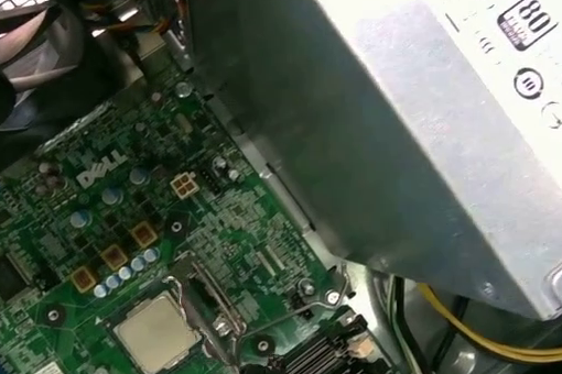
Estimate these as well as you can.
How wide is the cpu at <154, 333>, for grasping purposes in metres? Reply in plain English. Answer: Approximately 0.033 meters.
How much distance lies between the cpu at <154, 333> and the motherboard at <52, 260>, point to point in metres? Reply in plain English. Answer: Just about 0.063 meters.
